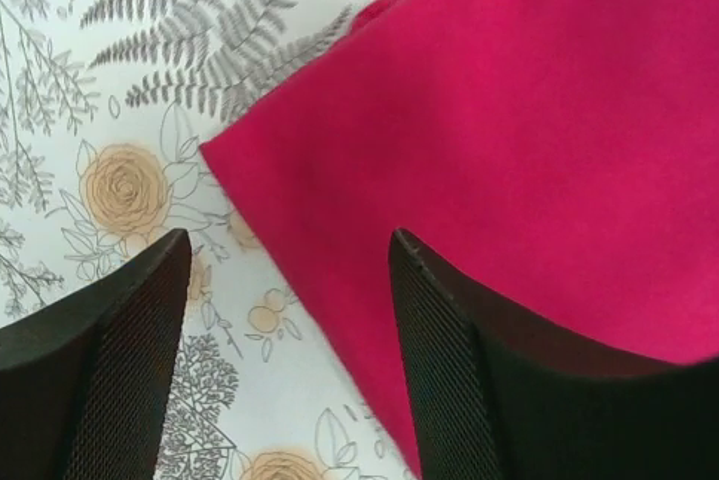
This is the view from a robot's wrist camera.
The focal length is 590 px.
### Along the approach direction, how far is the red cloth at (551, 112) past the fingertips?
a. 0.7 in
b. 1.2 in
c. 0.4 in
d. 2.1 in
d. 2.1 in

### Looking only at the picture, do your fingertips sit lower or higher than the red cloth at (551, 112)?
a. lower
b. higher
a. lower

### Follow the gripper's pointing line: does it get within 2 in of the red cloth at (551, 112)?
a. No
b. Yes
a. No

